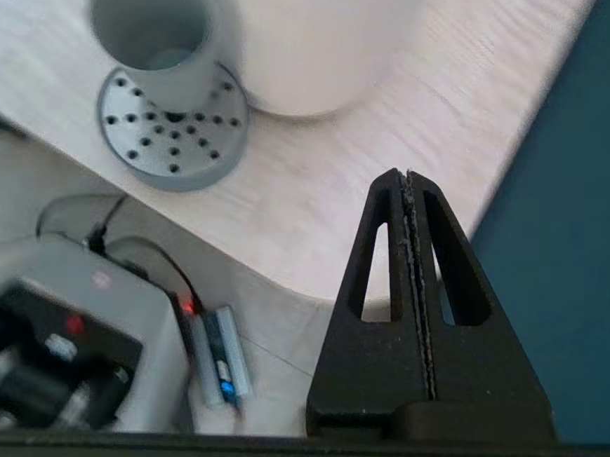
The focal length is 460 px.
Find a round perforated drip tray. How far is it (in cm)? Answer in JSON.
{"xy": [180, 149], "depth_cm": 38.8}
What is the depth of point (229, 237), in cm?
42.8
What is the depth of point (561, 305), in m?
0.831
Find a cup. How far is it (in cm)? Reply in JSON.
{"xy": [154, 24], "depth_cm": 34.3}
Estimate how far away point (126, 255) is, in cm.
111.4
